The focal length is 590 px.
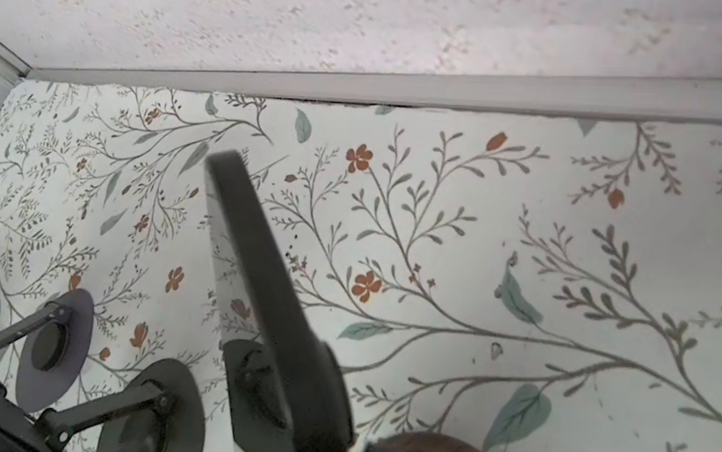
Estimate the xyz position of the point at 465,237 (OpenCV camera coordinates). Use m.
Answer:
(0.047, 0.003, 0.296)

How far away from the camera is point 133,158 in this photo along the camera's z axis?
478 millimetres

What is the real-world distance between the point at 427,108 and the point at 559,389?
0.507 feet

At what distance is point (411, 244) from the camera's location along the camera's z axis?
30.9cm

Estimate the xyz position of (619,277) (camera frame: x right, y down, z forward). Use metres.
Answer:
(0.098, 0.016, 0.256)

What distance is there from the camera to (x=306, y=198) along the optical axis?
358 millimetres

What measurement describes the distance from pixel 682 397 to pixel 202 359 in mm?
230

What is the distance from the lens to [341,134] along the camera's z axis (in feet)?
1.200

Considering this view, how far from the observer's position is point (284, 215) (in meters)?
0.362

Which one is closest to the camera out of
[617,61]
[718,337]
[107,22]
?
[718,337]

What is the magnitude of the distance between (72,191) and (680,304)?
1.539 feet

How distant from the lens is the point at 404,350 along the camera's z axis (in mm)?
287

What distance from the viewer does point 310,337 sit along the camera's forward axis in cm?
8.0

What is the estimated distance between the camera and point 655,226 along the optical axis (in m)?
0.258

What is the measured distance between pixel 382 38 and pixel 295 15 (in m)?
0.065

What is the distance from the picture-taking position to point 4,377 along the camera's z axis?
0.438 m

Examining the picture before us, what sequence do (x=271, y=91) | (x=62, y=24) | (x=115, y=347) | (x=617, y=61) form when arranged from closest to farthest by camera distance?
(x=617, y=61) < (x=115, y=347) < (x=271, y=91) < (x=62, y=24)

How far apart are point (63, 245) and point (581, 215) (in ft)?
1.318

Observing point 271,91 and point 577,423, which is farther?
point 271,91

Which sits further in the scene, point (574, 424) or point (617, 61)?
point (617, 61)

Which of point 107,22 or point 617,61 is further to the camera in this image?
point 107,22

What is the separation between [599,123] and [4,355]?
0.450m

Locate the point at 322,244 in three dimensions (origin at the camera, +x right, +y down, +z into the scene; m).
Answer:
(-0.024, 0.008, 0.337)
